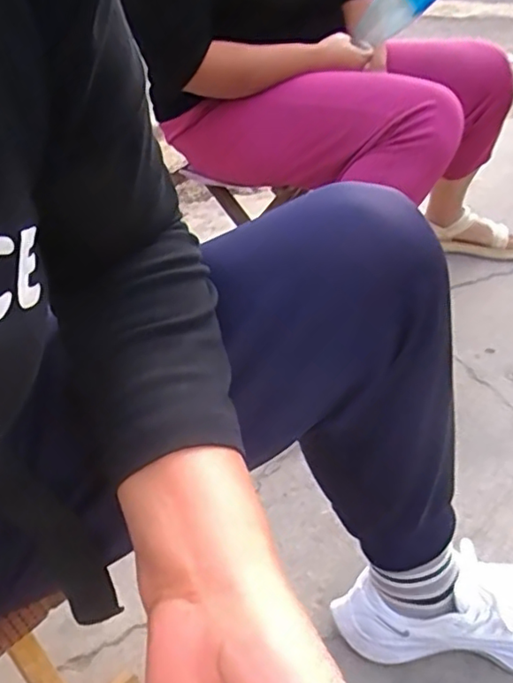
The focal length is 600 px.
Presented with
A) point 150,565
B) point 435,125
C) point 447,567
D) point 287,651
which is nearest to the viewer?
point 287,651

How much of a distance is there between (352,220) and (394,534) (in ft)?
0.883

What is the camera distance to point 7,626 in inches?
17.58

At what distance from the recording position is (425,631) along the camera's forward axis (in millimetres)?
593

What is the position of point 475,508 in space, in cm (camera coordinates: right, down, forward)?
(27.4, 21.0, 77.7)

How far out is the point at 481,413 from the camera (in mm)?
883

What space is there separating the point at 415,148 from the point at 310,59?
0.216m

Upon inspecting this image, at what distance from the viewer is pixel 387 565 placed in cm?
55.3

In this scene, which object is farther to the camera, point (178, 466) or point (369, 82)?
point (369, 82)

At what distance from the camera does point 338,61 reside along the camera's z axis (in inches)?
32.71

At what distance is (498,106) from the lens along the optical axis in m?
0.801

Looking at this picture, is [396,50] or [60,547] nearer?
[60,547]

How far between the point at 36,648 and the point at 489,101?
2.722 feet

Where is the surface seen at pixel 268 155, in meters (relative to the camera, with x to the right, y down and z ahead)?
(0.018, -0.285, 0.916)

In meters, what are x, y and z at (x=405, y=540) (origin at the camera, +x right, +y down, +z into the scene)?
(0.118, 0.158, 0.491)

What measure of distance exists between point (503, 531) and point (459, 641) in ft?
0.643

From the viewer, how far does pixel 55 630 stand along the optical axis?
0.683m

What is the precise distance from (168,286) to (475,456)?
647 millimetres

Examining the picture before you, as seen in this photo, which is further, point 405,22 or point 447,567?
point 405,22

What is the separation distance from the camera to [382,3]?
78.2 cm

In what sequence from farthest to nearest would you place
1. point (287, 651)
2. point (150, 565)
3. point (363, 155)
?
point (363, 155), point (150, 565), point (287, 651)

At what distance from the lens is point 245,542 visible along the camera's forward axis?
245 mm

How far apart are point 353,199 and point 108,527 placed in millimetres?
266
